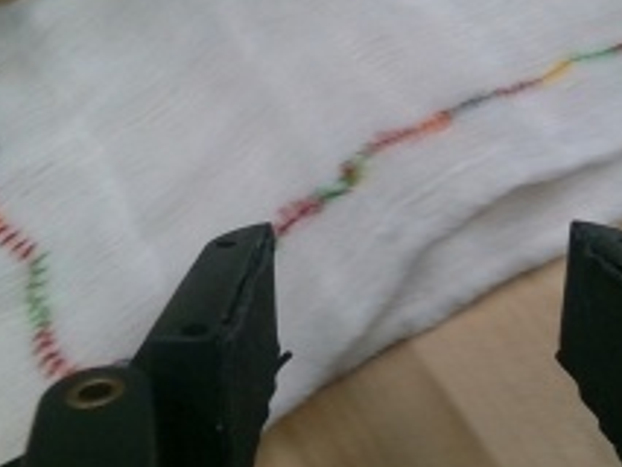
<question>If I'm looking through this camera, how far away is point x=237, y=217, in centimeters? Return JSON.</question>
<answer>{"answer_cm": 15.0}</answer>
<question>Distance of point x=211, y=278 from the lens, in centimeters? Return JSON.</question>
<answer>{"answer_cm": 8.4}</answer>
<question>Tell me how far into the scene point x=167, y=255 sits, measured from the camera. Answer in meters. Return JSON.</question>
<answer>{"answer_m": 0.145}</answer>
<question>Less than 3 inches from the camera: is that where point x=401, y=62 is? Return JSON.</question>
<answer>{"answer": false}</answer>
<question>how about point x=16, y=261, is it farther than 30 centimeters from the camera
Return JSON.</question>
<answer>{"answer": false}</answer>
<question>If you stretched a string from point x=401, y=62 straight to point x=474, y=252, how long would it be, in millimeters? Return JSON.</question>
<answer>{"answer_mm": 56}</answer>
